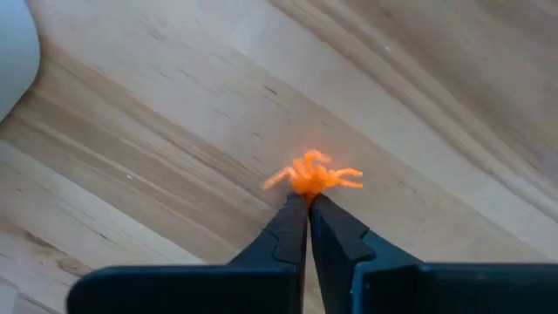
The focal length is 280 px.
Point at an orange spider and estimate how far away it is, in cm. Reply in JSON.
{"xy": [310, 179], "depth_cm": 10.0}
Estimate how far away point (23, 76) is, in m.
0.102
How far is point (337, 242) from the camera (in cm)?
7.0
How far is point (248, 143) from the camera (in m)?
0.100
